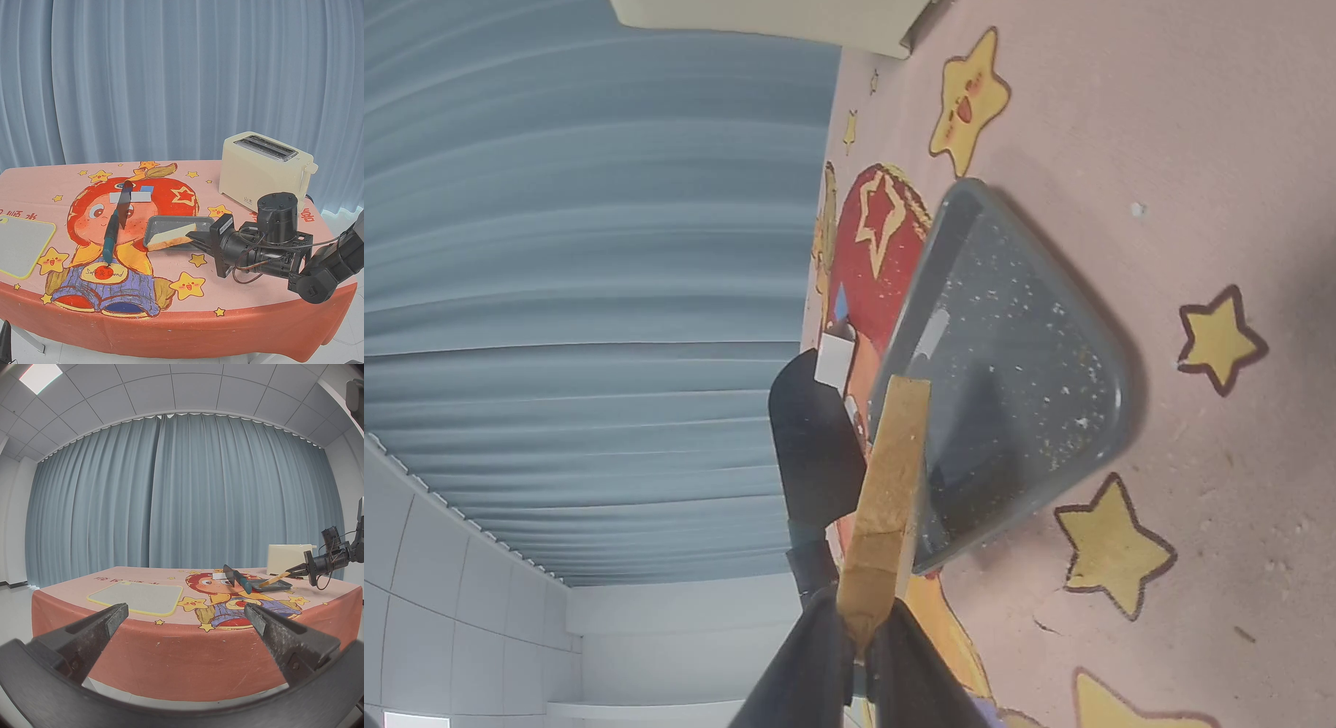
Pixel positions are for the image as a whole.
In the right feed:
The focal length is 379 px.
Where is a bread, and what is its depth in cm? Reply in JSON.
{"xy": [889, 496], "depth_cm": 9.0}
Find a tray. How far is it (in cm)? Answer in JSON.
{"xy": [1039, 364], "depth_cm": 10.1}
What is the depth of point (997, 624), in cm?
13.0
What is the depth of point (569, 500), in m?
1.75
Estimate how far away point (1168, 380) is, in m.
0.07
